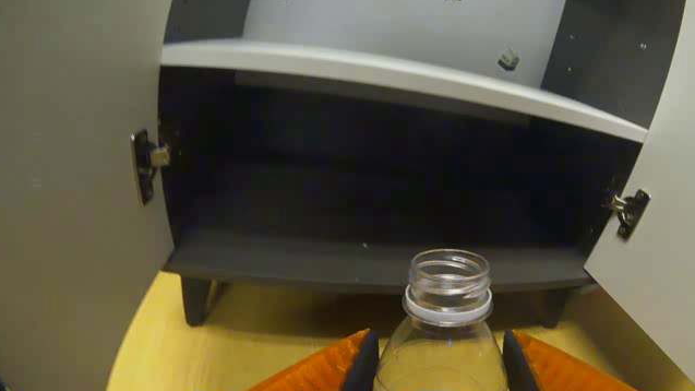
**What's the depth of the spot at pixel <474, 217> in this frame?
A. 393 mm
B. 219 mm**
A. 393 mm

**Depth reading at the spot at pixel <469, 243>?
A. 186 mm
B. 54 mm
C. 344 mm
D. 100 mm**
C. 344 mm

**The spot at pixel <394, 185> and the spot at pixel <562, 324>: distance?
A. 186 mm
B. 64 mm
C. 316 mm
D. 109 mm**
C. 316 mm

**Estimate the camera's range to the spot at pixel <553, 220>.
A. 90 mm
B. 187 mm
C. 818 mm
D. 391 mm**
D. 391 mm

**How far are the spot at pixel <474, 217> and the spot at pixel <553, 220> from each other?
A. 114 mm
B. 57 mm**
A. 114 mm

